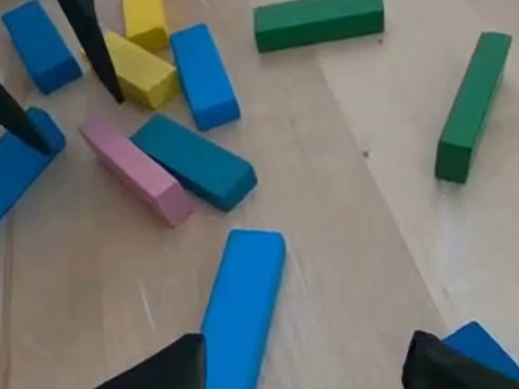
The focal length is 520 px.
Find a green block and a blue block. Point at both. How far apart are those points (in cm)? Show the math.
Green block: at (336, 16), depth ~ 29.5 cm
Blue block: at (8, 166), depth ~ 28.0 cm
Offset across the image ~ 20.0 cm
Depth offset = 29.5 - 28.0 = 1.5 cm
Total distance = sqrt(offset across the image**2 + depth offset**2) = sqrt(20.0**2 + 1.5**2) = 20.1 cm
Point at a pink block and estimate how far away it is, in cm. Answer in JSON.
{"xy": [148, 179], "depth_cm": 24.6}
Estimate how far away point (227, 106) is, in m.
0.280
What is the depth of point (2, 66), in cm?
36.6
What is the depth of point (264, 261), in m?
0.222
